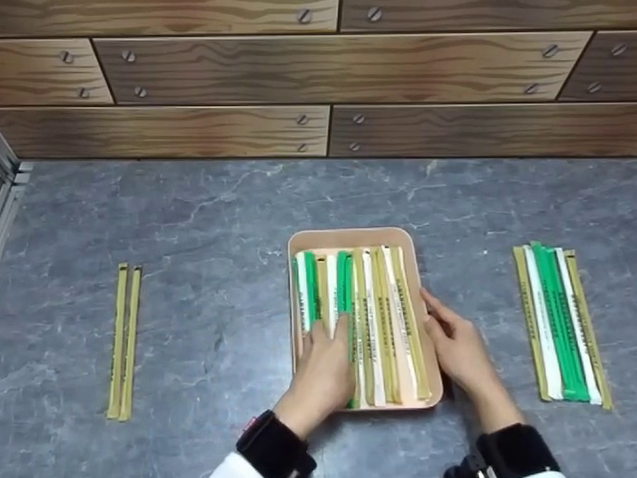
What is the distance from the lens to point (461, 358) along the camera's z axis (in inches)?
23.76

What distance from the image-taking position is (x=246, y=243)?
769 mm

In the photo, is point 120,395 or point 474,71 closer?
point 120,395

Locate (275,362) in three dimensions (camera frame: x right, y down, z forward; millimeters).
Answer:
(-61, 173, 674)

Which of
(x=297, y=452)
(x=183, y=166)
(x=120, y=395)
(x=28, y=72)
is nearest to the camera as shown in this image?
(x=297, y=452)

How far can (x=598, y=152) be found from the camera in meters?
0.916

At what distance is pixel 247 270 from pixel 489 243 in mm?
383

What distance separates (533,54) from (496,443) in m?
0.540

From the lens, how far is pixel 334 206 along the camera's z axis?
818 millimetres

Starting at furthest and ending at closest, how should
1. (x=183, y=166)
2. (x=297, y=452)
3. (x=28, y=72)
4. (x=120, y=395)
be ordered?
(x=183, y=166) → (x=28, y=72) → (x=120, y=395) → (x=297, y=452)

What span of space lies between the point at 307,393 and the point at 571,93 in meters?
0.630

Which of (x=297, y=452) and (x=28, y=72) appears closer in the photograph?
(x=297, y=452)

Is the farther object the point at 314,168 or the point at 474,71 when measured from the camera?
the point at 314,168

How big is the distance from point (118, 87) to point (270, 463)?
0.601 m

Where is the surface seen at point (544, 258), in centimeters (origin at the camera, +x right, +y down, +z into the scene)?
(34.3, 3.0, 77.6)

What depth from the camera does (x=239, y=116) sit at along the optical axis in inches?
31.91

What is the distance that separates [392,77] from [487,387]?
46.5 centimetres

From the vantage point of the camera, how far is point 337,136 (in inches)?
33.73

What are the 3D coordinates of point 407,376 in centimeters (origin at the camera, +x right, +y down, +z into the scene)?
(11.8, 18.6, 66.2)

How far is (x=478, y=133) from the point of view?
0.866m

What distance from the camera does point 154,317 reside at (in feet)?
2.277

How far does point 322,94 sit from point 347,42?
0.093 meters

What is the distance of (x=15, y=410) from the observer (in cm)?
61.2
